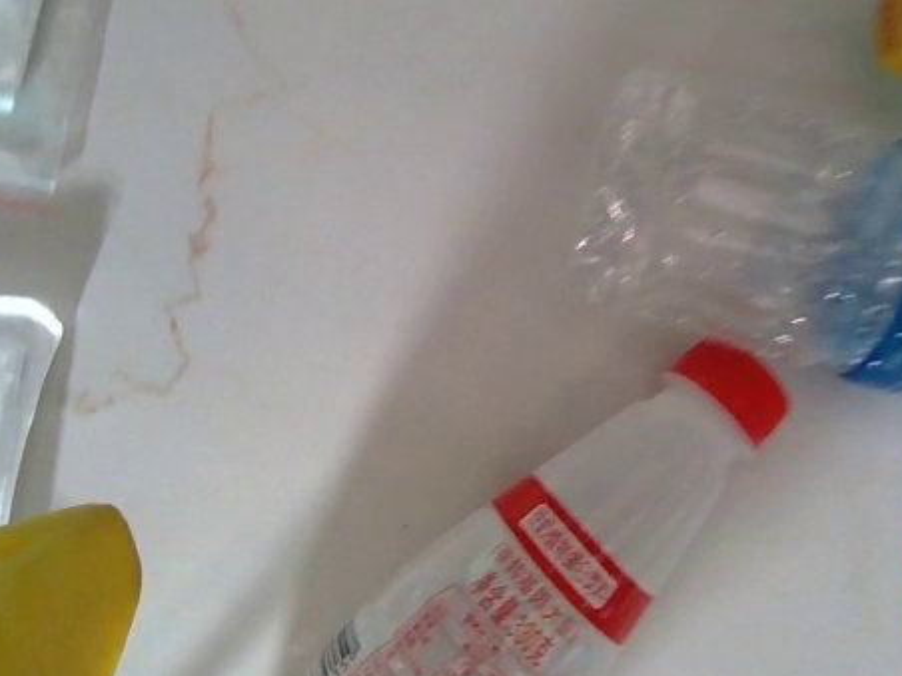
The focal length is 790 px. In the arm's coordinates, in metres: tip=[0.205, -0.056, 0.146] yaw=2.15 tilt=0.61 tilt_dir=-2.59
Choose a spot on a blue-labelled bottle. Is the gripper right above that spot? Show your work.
Blue-labelled bottle: at (871, 254)
Going straight down, the gripper lands at: (517, 450)
Gap right in the picture ≈ 0.080 m
Gap up in the picture ≈ 0.047 m
Picture right, in the arm's axes = (cos(yaw), sin(yaw)) = (cos(2.15), sin(2.15)) = (-0.547, 0.837)
Picture up, in the arm's axes = (-sin(yaw), cos(yaw)) = (-0.837, -0.547)
Move = gap right × picture right + gap up × picture up = 0.080 × (-0.547, 0.837) + 0.047 × (-0.837, -0.547) = (-0.083, 0.041) m
Target = tip + move = (0.205, -0.056) + (-0.083, 0.041) = (0.122, -0.015) m
Length of the move = √((-0.083)² + 0.041²) = 0.093 m
Lined up (within 0.02 m)? 0.093 ≥ 0.02, so no
